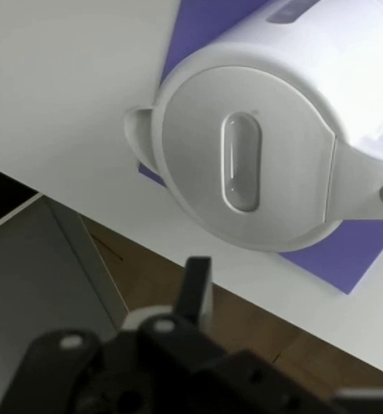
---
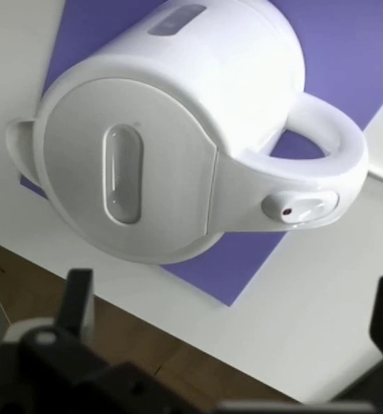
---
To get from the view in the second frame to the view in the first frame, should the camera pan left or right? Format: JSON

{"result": "left"}

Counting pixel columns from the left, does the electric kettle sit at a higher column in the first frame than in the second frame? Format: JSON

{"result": "yes"}

